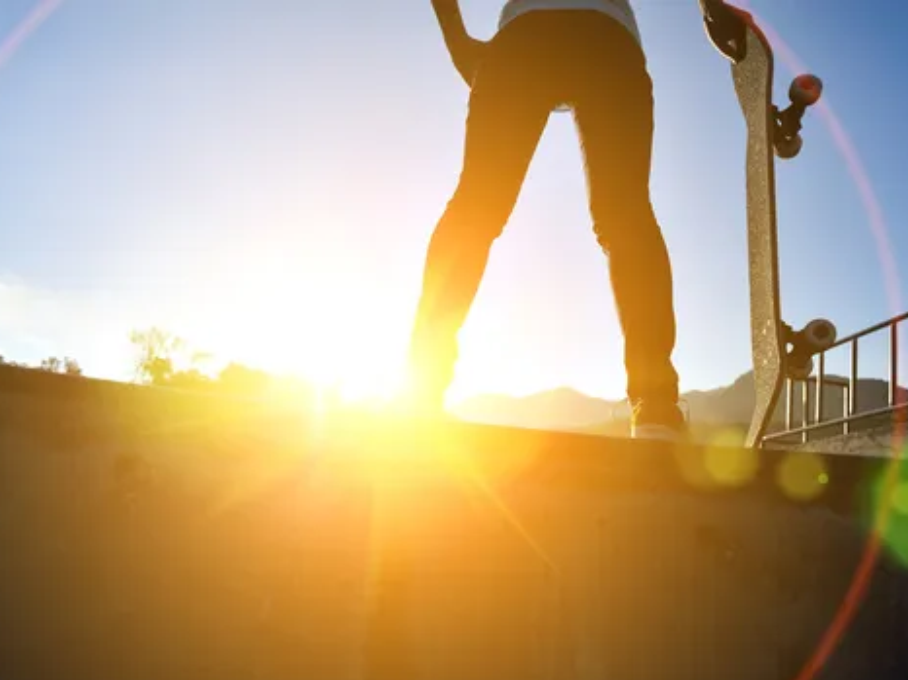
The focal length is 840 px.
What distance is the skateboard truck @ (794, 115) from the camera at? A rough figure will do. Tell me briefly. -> I'd estimate 157 cm.
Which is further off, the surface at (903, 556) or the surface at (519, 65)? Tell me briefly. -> The surface at (519, 65) is more distant.
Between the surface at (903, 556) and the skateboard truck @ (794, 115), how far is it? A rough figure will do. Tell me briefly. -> Looks like 105 cm.
